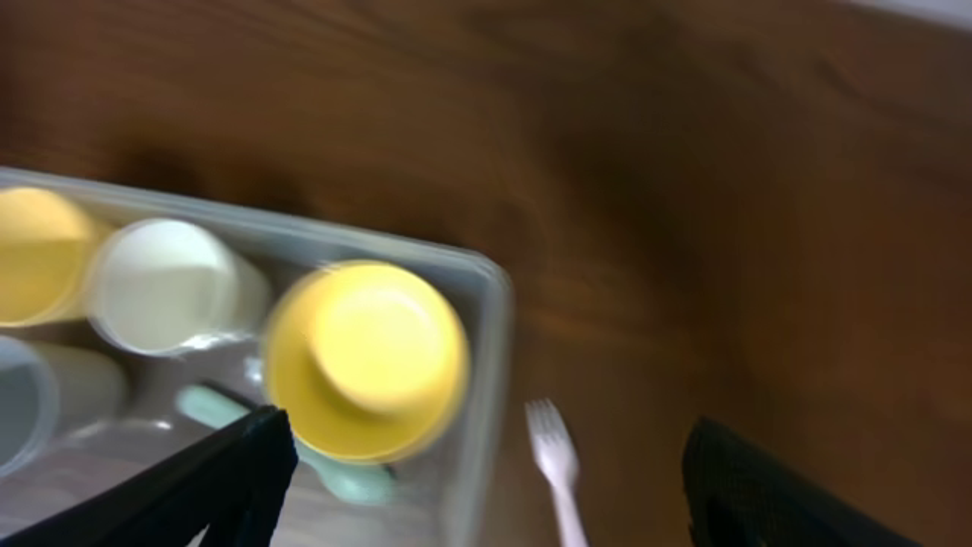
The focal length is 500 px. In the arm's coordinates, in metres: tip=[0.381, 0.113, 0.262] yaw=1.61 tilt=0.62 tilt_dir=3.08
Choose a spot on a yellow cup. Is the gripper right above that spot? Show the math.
Yellow cup: pixel (52, 236)
Where the gripper would land: (457, 395)
Error right in the image ≈ -0.236 m
Error up in the image ≈ 0.087 m
Image right, in the arm's axes = (cos(yaw), sin(yaw)) = (cos(1.61), sin(1.61)) = (-0.039, 0.999)
Image up, in the arm's axes = (-sin(yaw), cos(yaw)) = (-0.999, -0.039)
Move = error right * image right + error up * image up = -0.236 * (-0.039, 0.999) + 0.087 * (-0.999, -0.039) = (-0.078, -0.239) m
Target = tip + move = (0.381, 0.113) + (-0.078, -0.239) = (0.303, -0.126) m
Distance to move = sqrt((-0.078)^2 + (-0.239)^2) = 0.251 m
Lined up (within 0.02 m)? 0.251 >= 0.02, so no
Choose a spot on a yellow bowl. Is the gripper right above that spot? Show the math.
Yellow bowl: pixel (350, 341)
Where the gripper would land: (457, 395)
Error right in the image ≈ -0.073 m
Error up in the image ≈ 0.033 m
Image right, in the arm's axes = (cos(yaw), sin(yaw)) = (cos(1.61), sin(1.61)) = (-0.039, 0.999)
Image up, in the arm's axes = (-sin(yaw), cos(yaw)) = (-0.999, -0.039)
Move = error right * image right + error up * image up = -0.073 * (-0.039, 0.999) + 0.033 * (-0.999, -0.039) = (-0.030, -0.074) m
Target = tip + move = (0.381, 0.113) + (-0.030, -0.074) = (0.351, 0.039) m
Distance to move = sqrt((-0.030)^2 + (-0.074)^2) = 0.080 m
Lined up (within 0.02 m)? 0.080 >= 0.02, so no
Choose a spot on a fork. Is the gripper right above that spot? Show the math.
Fork: pixel (555, 455)
Where the gripper would land: (457, 395)
Error right in the image ≈ 0.072 m
Error up in the image ≈ -0.045 m
Image right, in the arm's axes = (cos(yaw), sin(yaw)) = (cos(1.61), sin(1.61)) = (-0.039, 0.999)
Image up, in the arm's axes = (-sin(yaw), cos(yaw)) = (-0.999, -0.039)
Move = error right * image right + error up * image up = 0.072 * (-0.039, 0.999) + (-0.045) * (-0.999, -0.039) = (0.042, 0.074) m
Target = tip + move = (0.381, 0.113) + (0.042, 0.074) = (0.423, 0.187) m
Distance to move = sqrt(0.042^2 + 0.074^2) = 0.085 m
Lined up (within 0.02 m)? 0.085 >= 0.02, so no
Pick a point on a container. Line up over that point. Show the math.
Container: pixel (292, 245)
Where the gripper would land: (457, 395)
Error right in the image ≈ -0.103 m
Error up in the image ≈ 0.088 m
Image right, in the arm's axes = (cos(yaw), sin(yaw)) = (cos(1.61), sin(1.61)) = (-0.039, 0.999)
Image up, in the arm's axes = (-sin(yaw), cos(yaw)) = (-0.999, -0.039)
Move = error right * image right + error up * image up = -0.103 * (-0.039, 0.999) + 0.088 * (-0.999, -0.039) = (-0.084, -0.106) m
Target = tip + move = (0.381, 0.113) + (-0.084, -0.106) = (0.297, 0.007) m
Distance to move = sqrt((-0.084)^2 + (-0.106)^2) = 0.135 m
Lined up already (within 0.02 m)? 0.135 >= 0.02, so no
